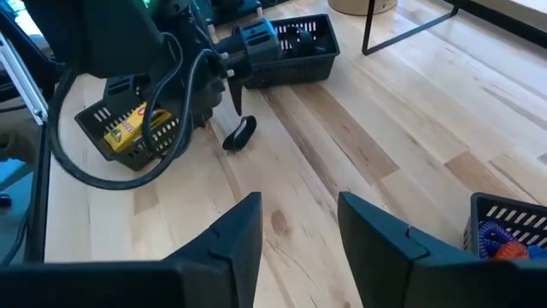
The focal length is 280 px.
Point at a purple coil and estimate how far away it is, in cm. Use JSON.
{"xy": [491, 230], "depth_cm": 23.8}
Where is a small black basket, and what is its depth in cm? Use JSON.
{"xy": [97, 121], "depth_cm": 35.6}
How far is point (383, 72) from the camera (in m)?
0.42
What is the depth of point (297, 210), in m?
0.30
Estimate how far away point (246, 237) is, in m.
0.07
